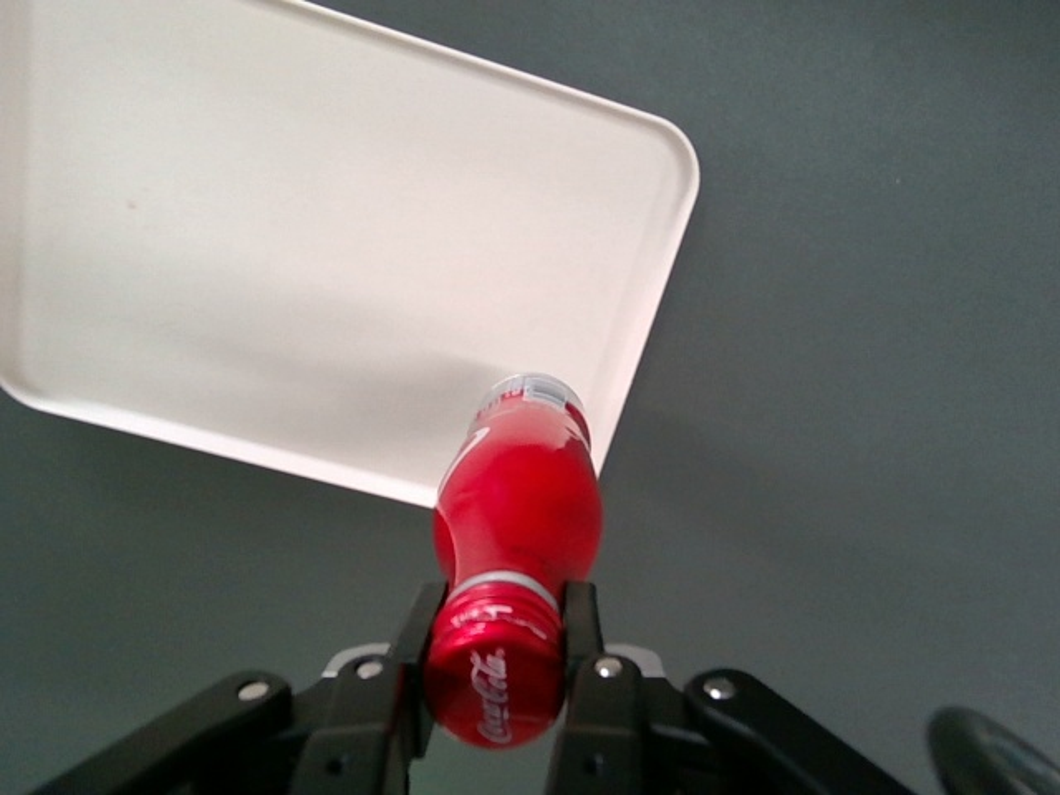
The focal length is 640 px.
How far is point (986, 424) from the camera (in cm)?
43.0
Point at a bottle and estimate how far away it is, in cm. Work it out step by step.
Pixel: (517, 514)
Endpoints: (438, 556), (590, 566)
Apparent size = √((590 - 438)² + (566 - 556)²) = 152 px
Physical size ≈ 4.1 cm
Depth = focal length × physical size / apparent size = 640 × 4.1 / 152 = 17.3 cm
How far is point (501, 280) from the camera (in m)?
0.39
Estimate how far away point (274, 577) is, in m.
0.44
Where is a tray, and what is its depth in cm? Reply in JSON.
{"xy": [295, 224], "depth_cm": 37.1}
